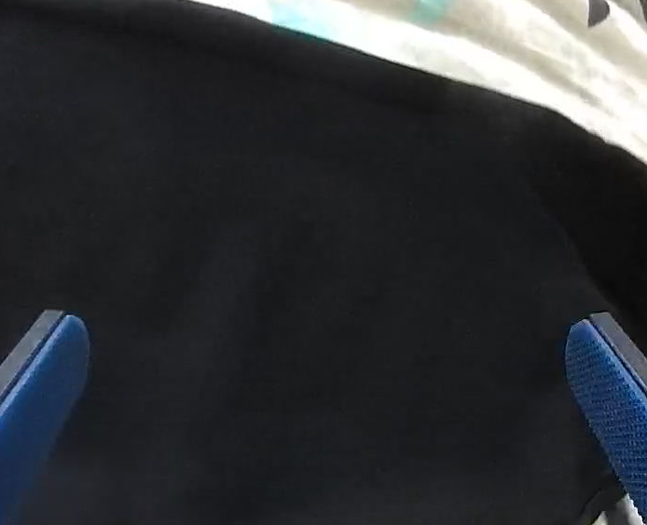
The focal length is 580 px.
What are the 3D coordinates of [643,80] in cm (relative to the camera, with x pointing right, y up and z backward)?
(20.2, 10.6, -30.8)

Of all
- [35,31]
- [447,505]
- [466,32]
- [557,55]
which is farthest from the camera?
[557,55]

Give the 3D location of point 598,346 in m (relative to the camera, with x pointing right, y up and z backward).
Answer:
(0.051, -0.017, -0.098)

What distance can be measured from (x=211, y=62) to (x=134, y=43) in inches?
0.98

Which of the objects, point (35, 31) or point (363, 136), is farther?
point (363, 136)

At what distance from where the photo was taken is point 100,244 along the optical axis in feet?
0.479

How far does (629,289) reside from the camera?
0.249 m

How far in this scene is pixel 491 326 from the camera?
20.4cm

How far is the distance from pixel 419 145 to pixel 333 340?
0.077 meters

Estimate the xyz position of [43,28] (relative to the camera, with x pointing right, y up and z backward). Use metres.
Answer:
(-0.082, 0.065, -0.142)

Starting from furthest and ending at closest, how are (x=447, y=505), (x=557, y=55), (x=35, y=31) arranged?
1. (x=557, y=55)
2. (x=447, y=505)
3. (x=35, y=31)

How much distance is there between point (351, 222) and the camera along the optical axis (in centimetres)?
18.4

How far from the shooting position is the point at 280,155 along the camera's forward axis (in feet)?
0.574

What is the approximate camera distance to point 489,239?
21.0cm

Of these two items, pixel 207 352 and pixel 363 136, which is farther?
pixel 363 136

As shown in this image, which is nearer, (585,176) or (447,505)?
(447,505)

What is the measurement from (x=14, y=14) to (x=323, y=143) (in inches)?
4.15

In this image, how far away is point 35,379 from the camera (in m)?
0.090

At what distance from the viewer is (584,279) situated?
0.233m

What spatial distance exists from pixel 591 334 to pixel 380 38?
149 millimetres

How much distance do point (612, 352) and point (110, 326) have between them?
11.9 cm

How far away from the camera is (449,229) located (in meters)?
0.203

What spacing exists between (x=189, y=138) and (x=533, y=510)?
0.610ft
